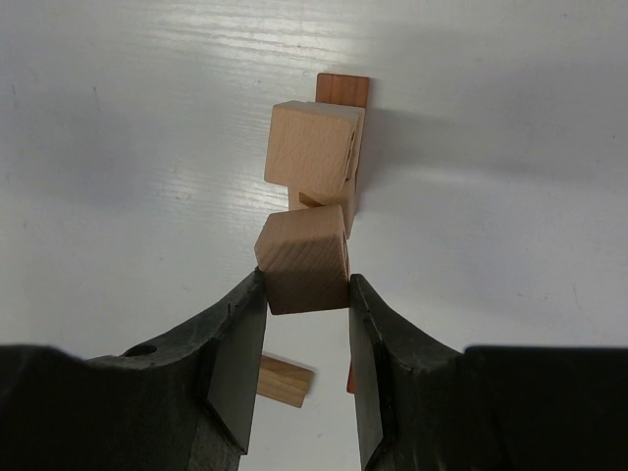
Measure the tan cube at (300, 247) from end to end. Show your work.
Real size ≈ 3.9 cm
Opposite edges: (296, 211), (308, 311)
Size in pixels = √((308 - 296)² + (311 - 211)²) = 101 px
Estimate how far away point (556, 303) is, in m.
0.262
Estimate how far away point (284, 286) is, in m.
0.139
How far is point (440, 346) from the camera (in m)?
0.079
